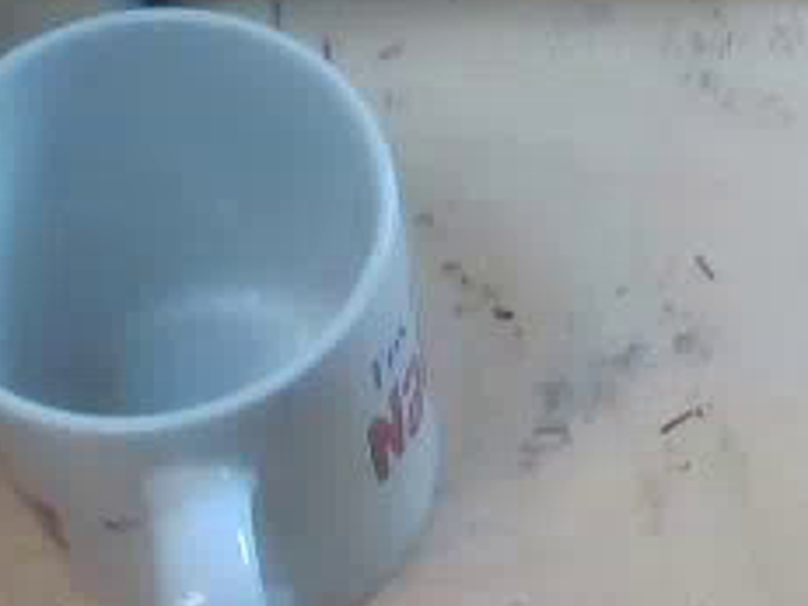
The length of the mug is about 12.3 cm.
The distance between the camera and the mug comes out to 41.7 cm.
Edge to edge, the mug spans 7.9 cm.
